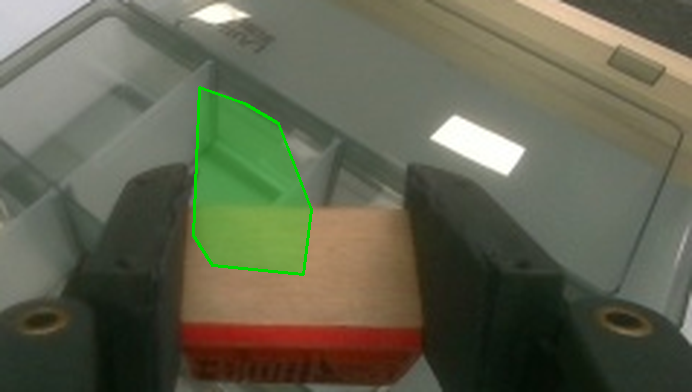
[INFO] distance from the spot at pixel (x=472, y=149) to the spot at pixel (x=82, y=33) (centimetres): 14.6
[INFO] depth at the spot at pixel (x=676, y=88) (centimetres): 27.4
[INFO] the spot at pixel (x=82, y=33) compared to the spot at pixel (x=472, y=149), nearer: spot at pixel (x=82, y=33)
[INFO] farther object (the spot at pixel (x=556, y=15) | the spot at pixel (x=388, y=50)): spot at pixel (x=556, y=15)
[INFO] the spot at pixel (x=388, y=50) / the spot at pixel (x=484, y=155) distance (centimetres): 6.0
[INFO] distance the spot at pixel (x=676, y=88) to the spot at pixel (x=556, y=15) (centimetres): 7.8
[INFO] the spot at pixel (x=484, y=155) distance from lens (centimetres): 24.5
